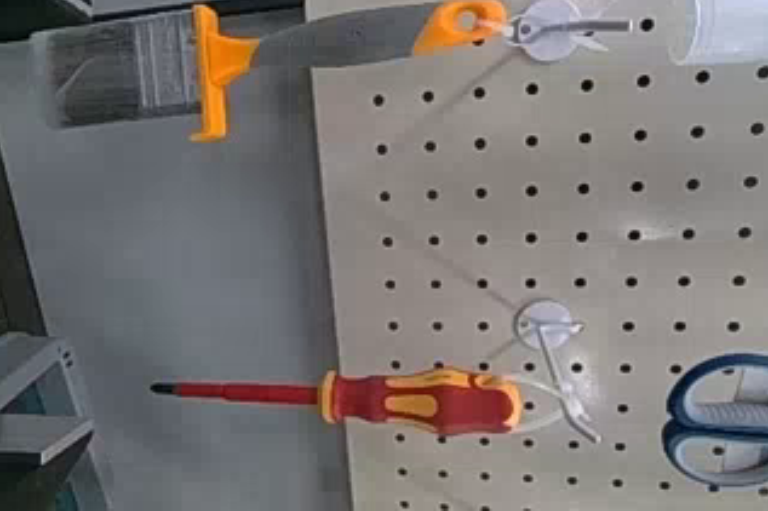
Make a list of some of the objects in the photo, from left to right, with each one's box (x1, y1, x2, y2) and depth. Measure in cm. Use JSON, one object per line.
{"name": "red and yellow screwdriver", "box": [150, 368, 523, 436], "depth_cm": 25.3}
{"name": "white pegboard hook", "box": [514, 300, 601, 443], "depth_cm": 32.3}

